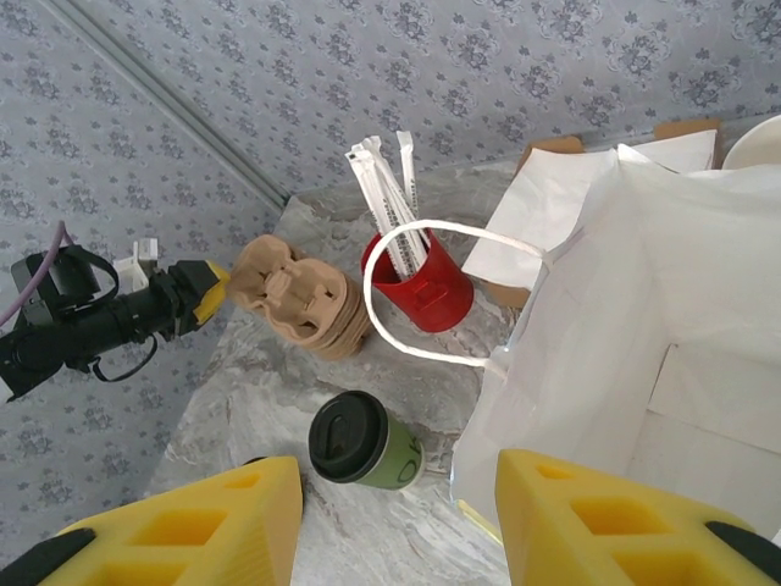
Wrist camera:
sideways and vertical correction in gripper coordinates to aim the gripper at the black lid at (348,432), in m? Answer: Shift 0.041 metres left and 0.238 metres down.
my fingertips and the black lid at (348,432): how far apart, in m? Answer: That's about 0.370 metres.
